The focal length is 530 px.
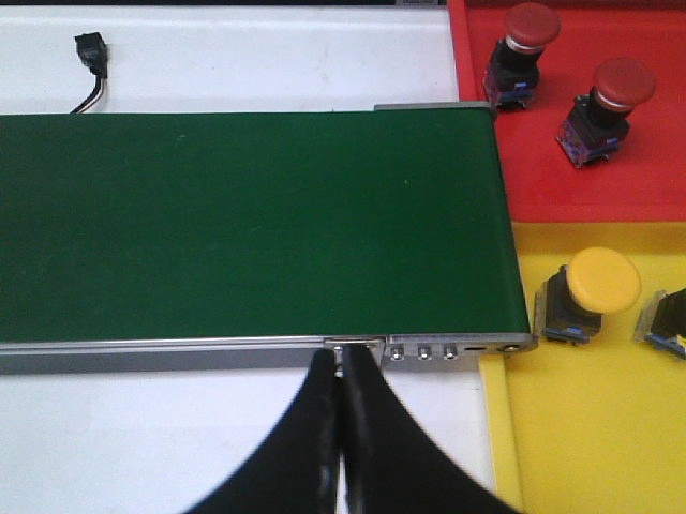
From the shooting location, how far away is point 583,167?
15.58 inches

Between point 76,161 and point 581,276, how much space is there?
298mm

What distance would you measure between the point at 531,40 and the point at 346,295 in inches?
8.46

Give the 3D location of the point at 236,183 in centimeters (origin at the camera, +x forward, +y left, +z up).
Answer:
(31.6, 6.2, 3.7)

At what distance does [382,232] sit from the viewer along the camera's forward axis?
0.994 ft

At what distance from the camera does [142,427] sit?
323 millimetres

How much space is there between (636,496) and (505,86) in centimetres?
28.1

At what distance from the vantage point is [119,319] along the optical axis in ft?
0.922

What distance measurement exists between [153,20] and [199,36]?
0.046m

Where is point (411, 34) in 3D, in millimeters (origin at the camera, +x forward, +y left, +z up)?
(459, -62, 182)

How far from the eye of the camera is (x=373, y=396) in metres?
0.089

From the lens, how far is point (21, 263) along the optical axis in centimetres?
29.4

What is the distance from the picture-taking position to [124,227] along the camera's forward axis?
0.303m

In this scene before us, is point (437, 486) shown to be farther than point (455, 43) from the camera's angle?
No

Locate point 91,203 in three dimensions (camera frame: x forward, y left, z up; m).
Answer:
(0.310, 0.144, 0.024)

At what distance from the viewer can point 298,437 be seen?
0.078 meters

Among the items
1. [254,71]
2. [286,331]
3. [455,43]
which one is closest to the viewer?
[286,331]

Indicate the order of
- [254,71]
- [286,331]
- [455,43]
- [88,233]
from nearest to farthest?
[286,331] → [88,233] → [455,43] → [254,71]

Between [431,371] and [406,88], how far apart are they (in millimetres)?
230

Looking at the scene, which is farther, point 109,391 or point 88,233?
point 109,391

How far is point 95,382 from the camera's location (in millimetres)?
335

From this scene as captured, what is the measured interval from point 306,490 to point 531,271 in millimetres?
329

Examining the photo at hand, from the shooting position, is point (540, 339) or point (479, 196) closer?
point (479, 196)
